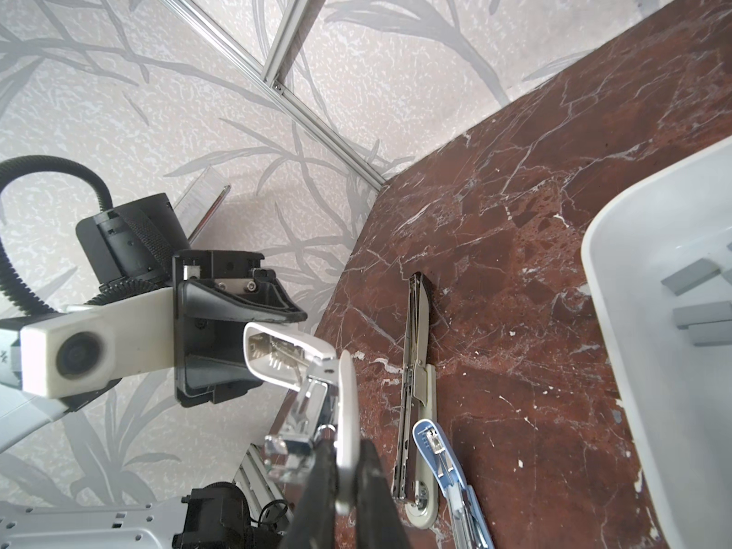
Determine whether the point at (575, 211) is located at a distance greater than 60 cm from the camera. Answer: no
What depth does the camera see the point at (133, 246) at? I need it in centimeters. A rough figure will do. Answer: 23 cm
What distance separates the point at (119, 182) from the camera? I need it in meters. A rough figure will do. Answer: 0.60 m
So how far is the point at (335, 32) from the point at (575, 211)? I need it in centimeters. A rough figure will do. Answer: 56 cm
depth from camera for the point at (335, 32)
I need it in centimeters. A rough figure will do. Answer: 63 cm
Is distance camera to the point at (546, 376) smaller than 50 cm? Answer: yes
